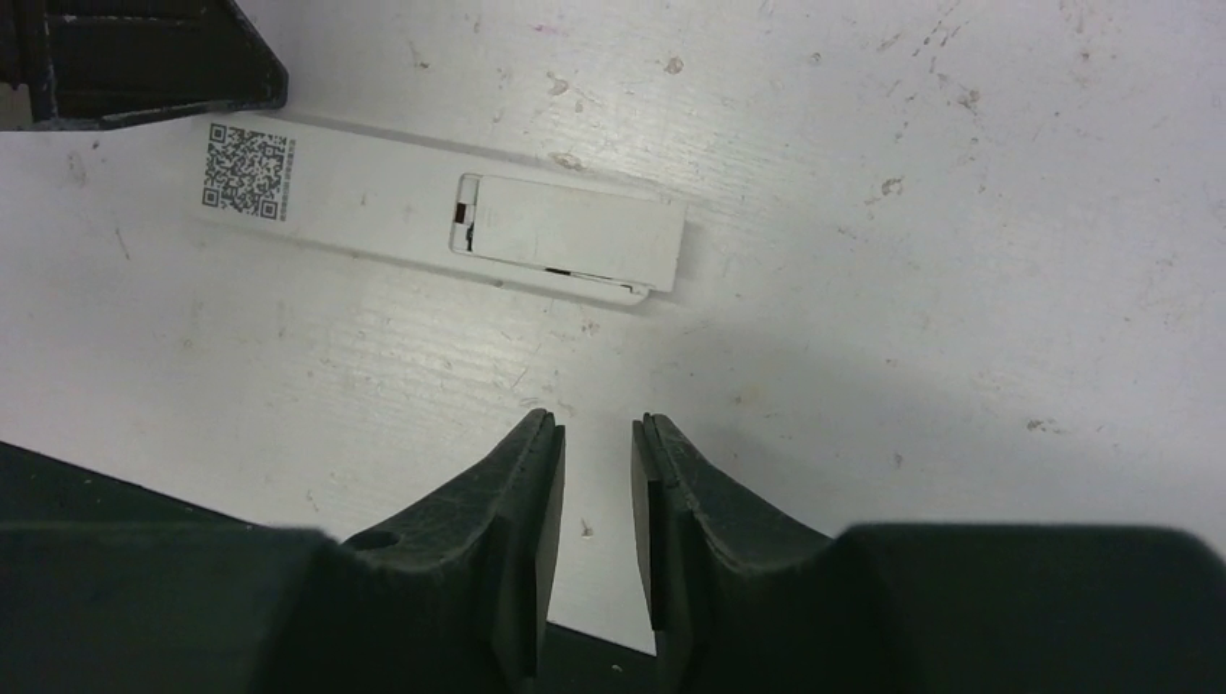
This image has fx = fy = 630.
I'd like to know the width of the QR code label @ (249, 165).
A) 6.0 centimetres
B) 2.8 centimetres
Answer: B)
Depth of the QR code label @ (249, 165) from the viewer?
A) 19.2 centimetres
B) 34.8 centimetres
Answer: A)
